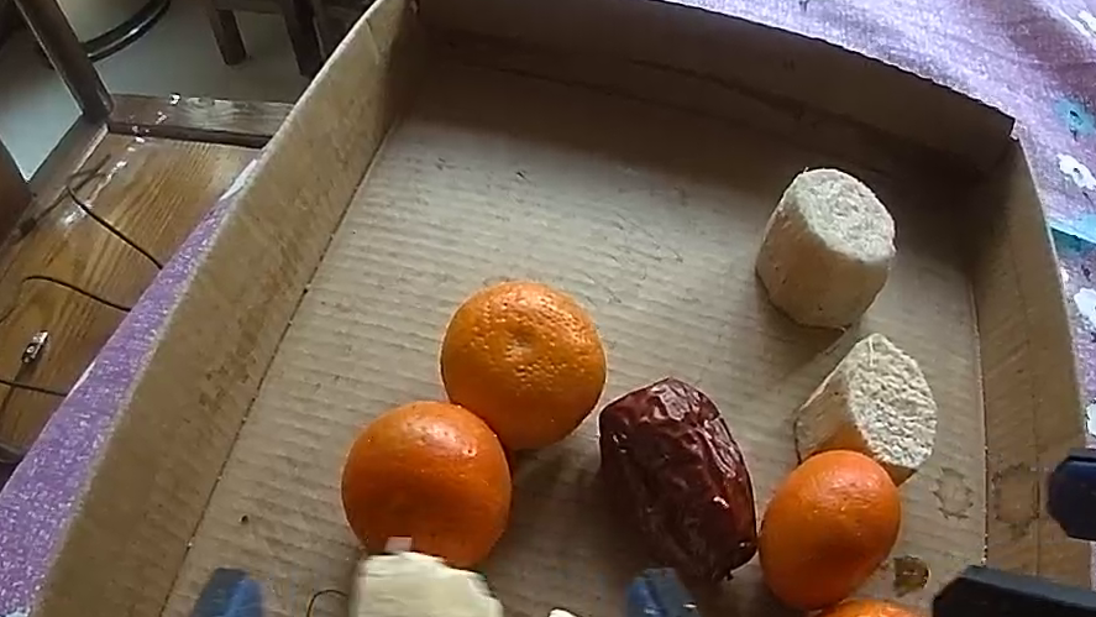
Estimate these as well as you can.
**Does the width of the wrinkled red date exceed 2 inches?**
nope

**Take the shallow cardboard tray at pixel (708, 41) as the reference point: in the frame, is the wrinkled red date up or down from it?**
down

